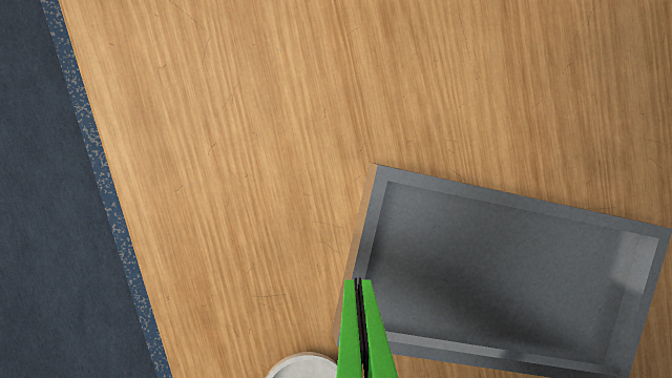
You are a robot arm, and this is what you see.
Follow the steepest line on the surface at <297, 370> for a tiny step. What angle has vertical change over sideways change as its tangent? 0 degrees
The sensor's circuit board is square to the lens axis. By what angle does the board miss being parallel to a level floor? 11 degrees
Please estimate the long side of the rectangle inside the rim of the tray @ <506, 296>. 7 in
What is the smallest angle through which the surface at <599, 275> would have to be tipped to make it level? 0 degrees
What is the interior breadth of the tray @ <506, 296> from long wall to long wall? 3 in
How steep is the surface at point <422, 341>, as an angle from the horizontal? 87 degrees
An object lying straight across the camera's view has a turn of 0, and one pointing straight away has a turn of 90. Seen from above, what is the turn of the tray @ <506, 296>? 13 degrees
